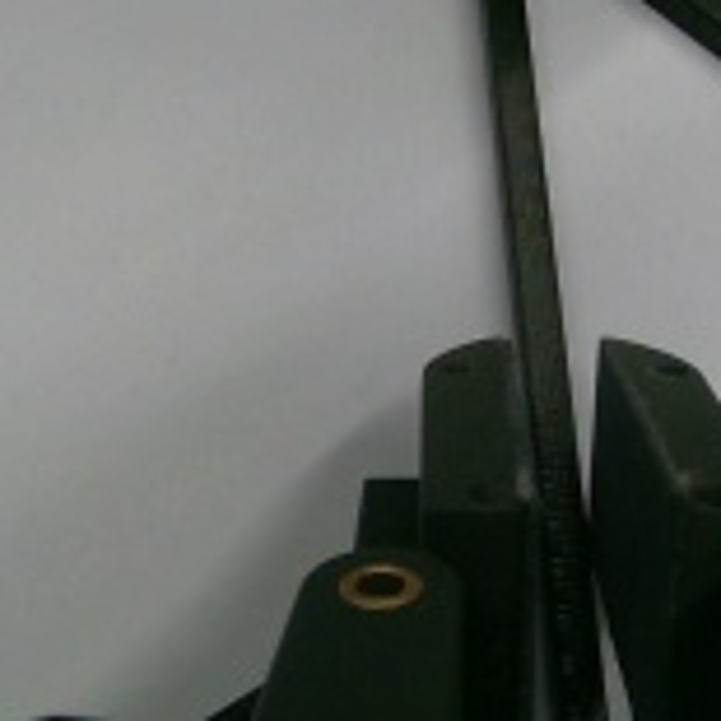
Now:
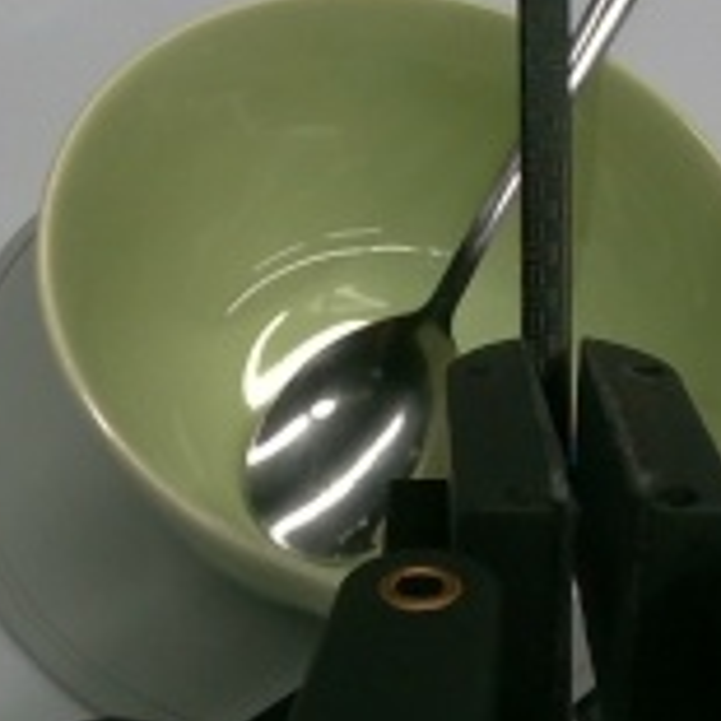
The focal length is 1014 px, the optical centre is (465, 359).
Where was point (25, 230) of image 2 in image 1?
out of view
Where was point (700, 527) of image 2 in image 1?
on the gripper
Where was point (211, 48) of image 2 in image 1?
out of view
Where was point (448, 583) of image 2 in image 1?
on the gripper
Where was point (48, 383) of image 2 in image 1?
out of view
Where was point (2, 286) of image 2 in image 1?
out of view
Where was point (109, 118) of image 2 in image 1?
out of view
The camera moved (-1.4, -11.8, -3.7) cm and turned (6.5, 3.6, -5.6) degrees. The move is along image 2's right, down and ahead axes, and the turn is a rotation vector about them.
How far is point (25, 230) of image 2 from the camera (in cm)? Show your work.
In image 1: out of view, so can't triangulate
Depth: about 22.5 cm
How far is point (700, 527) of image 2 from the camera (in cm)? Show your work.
In image 1: it moves with the camera, so can't triangulate
Depth: about 7.6 cm
